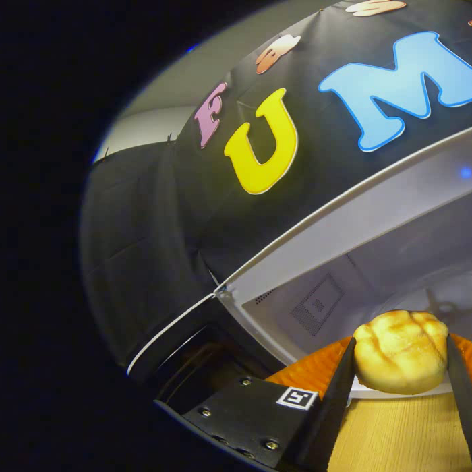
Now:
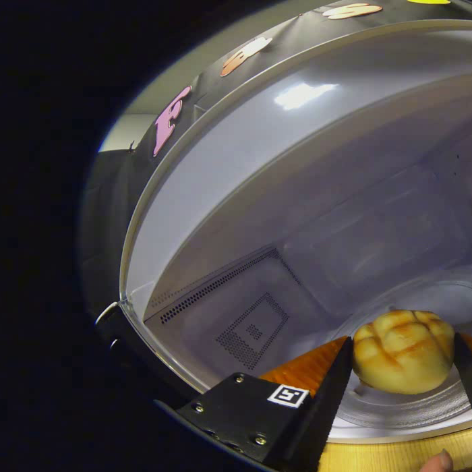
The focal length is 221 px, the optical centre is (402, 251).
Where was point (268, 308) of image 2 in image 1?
[332, 285]
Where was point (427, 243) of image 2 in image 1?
[460, 240]
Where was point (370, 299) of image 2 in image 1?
[411, 280]
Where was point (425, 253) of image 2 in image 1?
[458, 248]
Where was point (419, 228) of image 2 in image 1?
[455, 228]
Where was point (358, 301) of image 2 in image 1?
[401, 282]
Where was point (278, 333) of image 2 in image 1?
[337, 304]
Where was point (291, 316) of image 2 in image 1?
[348, 291]
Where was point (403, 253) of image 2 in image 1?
[441, 246]
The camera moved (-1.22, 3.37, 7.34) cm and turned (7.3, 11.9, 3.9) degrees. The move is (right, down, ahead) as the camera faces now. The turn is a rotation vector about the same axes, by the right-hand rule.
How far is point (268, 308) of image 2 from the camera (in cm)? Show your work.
In image 1: (332, 285)
Lens distortion: too large to triangulate
Estimated depth ≈ 21.8 cm
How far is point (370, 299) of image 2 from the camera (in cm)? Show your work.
In image 1: (411, 280)
Lens distortion: too large to triangulate
Estimated depth ≈ 30.9 cm
